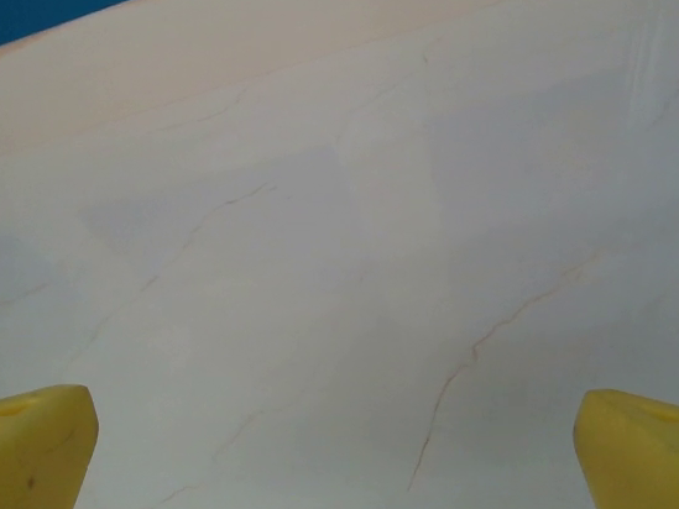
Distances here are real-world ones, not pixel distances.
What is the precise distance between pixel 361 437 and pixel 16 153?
632 mm

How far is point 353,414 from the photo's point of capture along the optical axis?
27.7 cm

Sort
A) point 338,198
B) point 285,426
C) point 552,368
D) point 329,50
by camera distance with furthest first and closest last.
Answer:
point 329,50 → point 338,198 → point 285,426 → point 552,368

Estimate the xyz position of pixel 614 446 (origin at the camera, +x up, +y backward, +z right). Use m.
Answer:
(-0.033, -0.085, 0.047)

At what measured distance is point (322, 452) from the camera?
268 mm

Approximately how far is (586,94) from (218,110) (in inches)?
14.96

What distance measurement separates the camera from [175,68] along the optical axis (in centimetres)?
57.4

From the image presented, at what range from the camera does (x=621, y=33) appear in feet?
1.423

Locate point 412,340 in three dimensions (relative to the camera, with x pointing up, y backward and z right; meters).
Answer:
(-0.052, -0.296, 0.044)

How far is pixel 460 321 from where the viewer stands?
0.295m

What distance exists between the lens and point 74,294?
0.414m

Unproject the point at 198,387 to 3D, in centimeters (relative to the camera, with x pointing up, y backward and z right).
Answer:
(-8.7, -31.7, -9.2)

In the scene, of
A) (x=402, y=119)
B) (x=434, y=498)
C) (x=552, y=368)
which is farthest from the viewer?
(x=402, y=119)

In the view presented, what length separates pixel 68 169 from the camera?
56.8cm

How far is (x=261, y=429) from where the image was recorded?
28.7 cm

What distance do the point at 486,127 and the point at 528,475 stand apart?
0.889 ft

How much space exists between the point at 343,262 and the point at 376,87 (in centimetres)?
22.7

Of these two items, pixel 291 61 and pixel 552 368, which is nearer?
pixel 552 368

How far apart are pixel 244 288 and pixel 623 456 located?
1.002 ft

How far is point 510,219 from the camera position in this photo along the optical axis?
33.5 centimetres

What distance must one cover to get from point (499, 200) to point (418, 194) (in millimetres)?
60

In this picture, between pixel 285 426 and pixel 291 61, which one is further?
pixel 291 61
